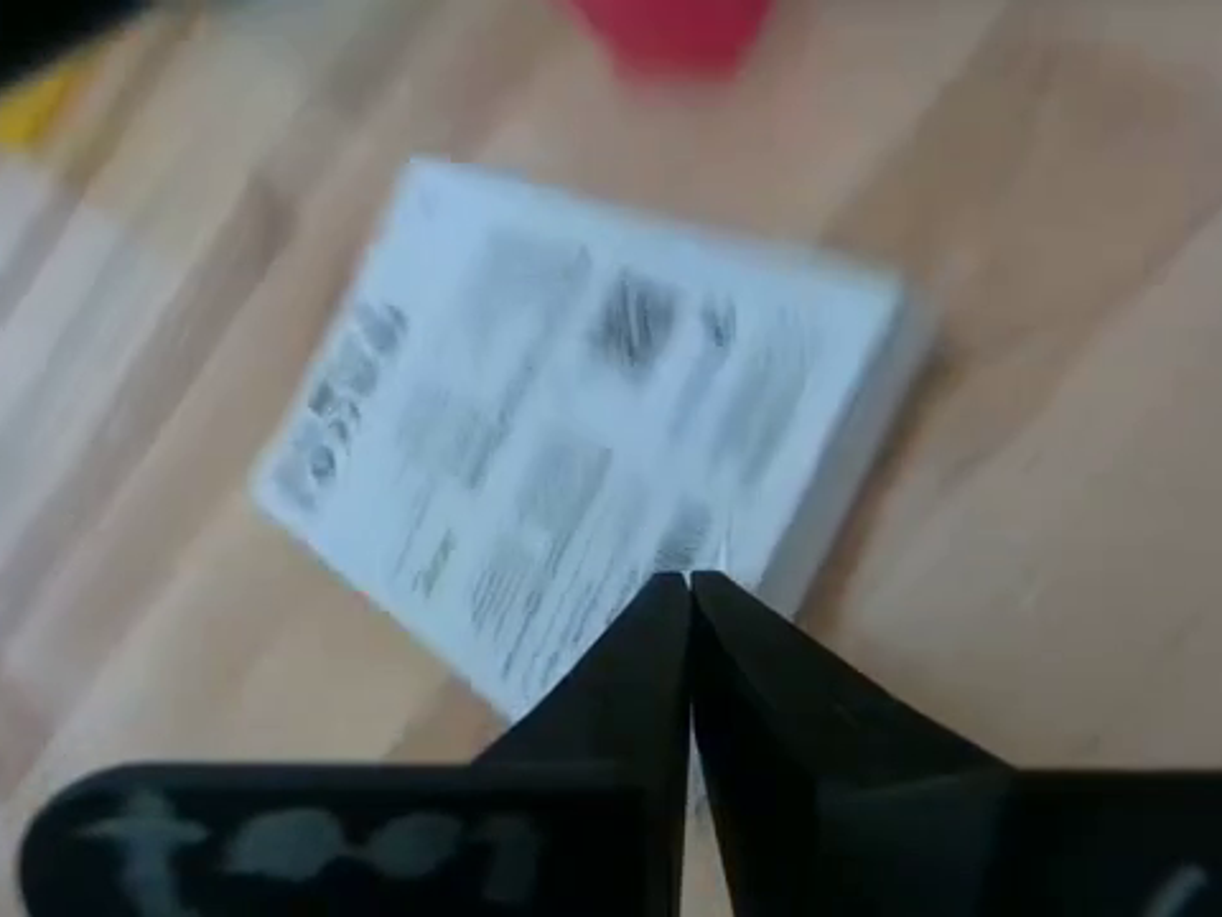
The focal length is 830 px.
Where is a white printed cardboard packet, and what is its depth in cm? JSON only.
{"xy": [604, 383], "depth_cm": 13.3}
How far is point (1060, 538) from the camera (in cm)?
10.7
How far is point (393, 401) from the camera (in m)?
0.158
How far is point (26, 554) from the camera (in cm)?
25.0
